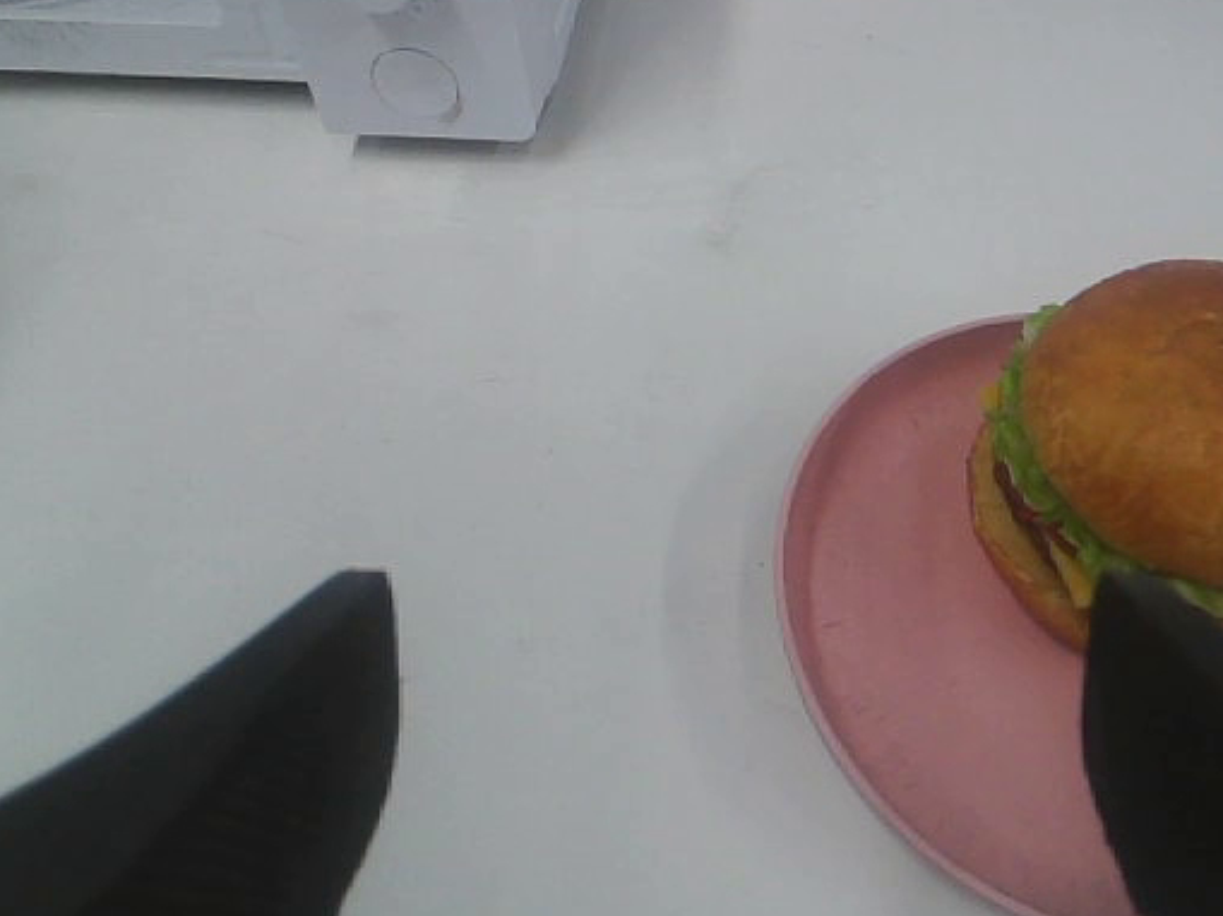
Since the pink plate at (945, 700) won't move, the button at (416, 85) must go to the right in the image to meet it.
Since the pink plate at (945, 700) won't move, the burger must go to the left in the image to meet it.
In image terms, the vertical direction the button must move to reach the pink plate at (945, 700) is down.
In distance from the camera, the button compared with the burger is farther.
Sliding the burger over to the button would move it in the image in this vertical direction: up.
